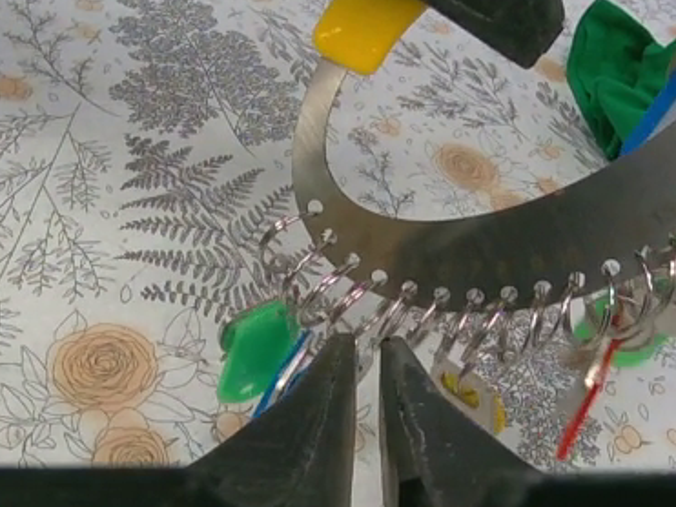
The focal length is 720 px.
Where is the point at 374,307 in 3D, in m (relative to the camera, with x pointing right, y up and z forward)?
(0.009, -0.013, 0.175)

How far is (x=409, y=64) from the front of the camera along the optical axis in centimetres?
47.7

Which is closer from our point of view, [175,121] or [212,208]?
[212,208]

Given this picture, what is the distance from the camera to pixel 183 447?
26.0 cm

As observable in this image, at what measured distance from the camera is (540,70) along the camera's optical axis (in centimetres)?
51.8

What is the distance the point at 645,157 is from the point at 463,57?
37.0 cm

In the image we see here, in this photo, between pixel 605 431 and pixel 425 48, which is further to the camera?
pixel 425 48

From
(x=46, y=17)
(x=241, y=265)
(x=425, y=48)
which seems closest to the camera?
(x=241, y=265)

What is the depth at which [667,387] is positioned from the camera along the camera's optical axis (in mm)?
338

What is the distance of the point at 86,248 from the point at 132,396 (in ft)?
0.246

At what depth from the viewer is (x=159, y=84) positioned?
1.301ft

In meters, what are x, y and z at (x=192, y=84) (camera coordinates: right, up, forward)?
(-0.081, 0.094, 0.403)

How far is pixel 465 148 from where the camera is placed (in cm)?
42.8

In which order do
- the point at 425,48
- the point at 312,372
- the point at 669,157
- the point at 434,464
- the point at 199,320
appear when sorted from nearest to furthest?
the point at 434,464 → the point at 312,372 → the point at 669,157 → the point at 199,320 → the point at 425,48

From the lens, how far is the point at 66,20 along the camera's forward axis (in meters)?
0.415

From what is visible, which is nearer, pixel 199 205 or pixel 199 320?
pixel 199 320

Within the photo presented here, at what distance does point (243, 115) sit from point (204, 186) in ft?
0.209

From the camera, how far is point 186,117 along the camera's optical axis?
38.4cm

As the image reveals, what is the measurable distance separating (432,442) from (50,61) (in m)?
0.364

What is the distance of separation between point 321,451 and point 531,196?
1.152ft

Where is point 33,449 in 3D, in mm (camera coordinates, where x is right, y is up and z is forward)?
(-104, -67, 247)

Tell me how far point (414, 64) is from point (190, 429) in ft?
1.004

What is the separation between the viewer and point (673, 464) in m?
0.308
